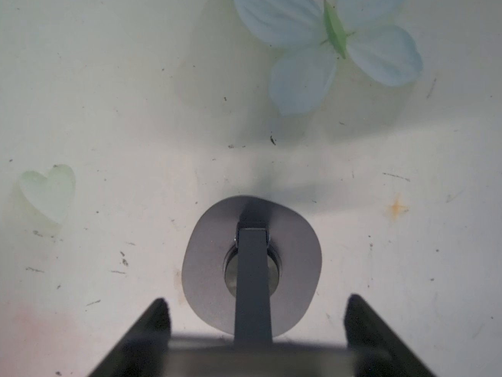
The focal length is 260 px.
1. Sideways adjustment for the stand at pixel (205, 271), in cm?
It's 2.8 cm left.
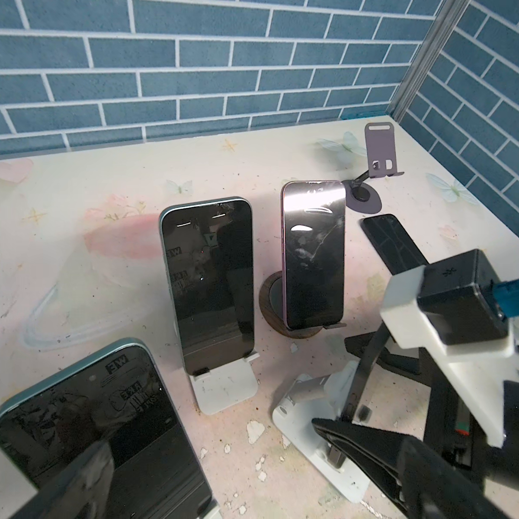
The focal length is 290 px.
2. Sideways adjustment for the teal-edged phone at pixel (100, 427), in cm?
It's 7.9 cm left.
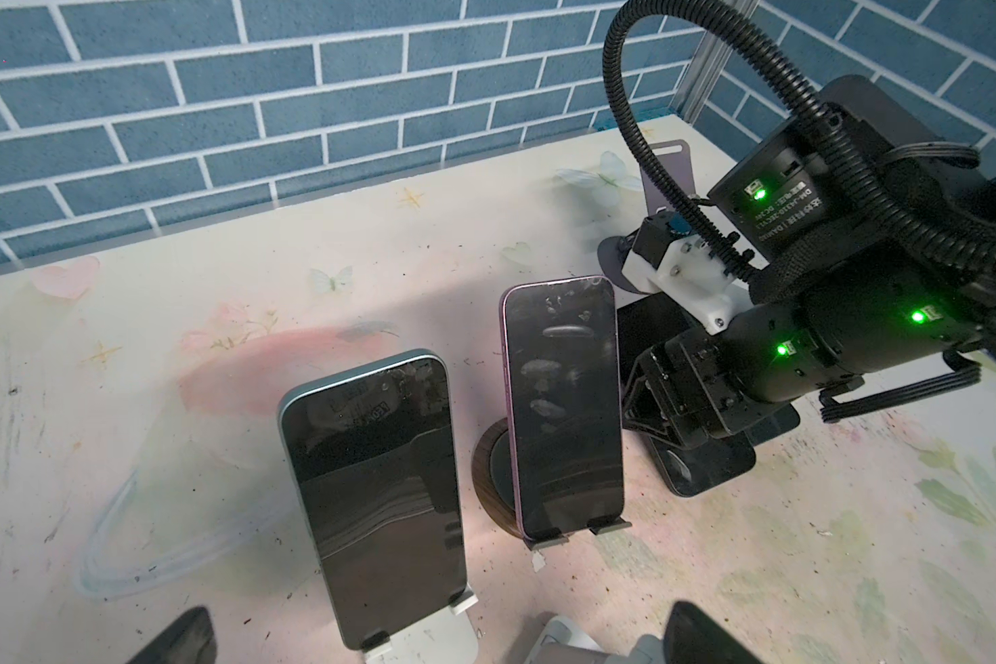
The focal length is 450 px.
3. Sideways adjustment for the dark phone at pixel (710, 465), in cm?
It's 21.6 cm right.
